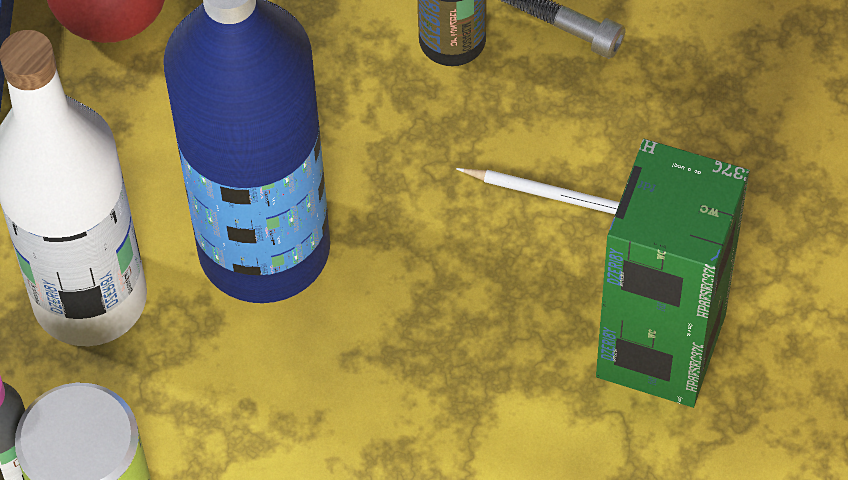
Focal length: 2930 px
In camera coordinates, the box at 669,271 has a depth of 172 centimeters.
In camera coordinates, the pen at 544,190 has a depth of 194 centimeters.
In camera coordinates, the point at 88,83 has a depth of 199 centimeters.
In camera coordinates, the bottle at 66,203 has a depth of 174 centimeters.
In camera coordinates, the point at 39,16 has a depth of 202 centimeters.
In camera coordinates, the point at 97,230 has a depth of 178 centimeters.
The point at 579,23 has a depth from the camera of 199 centimeters.
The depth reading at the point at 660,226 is 171 centimeters.
